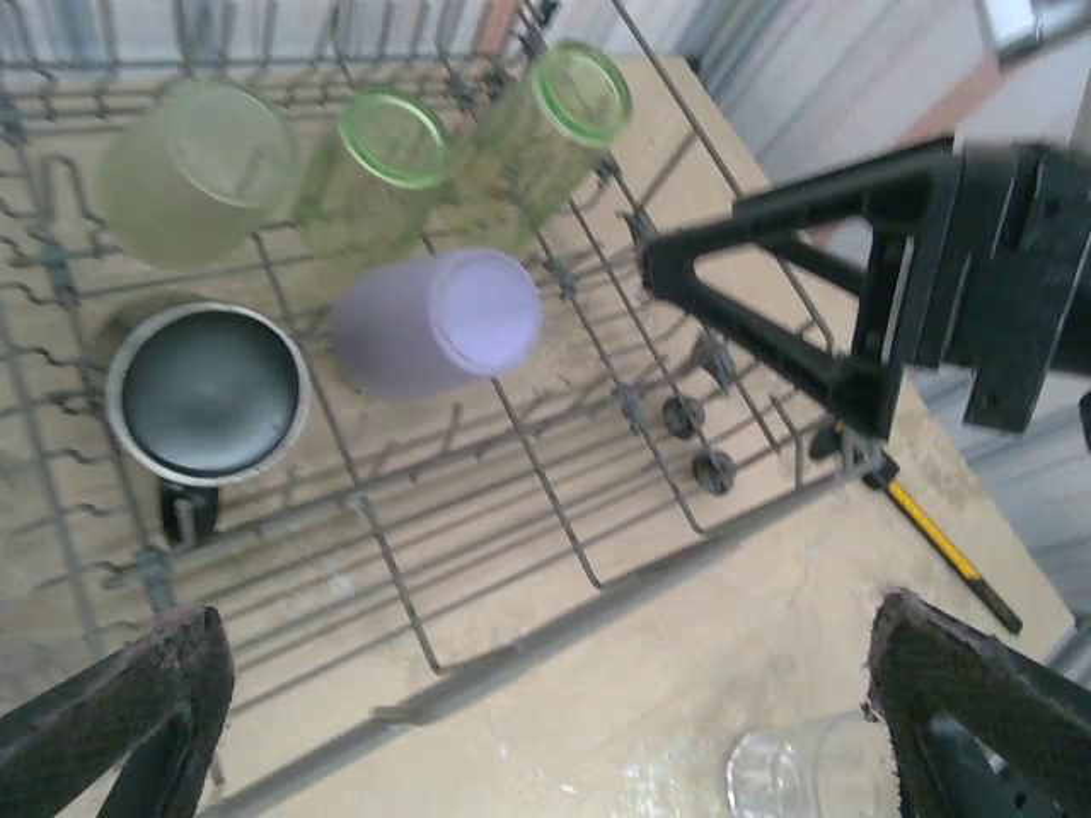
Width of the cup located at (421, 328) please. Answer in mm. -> 65 mm
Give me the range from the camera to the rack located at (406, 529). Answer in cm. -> 40.8 cm
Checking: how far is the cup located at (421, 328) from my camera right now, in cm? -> 30.7 cm
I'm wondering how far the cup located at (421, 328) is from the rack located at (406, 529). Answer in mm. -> 153 mm
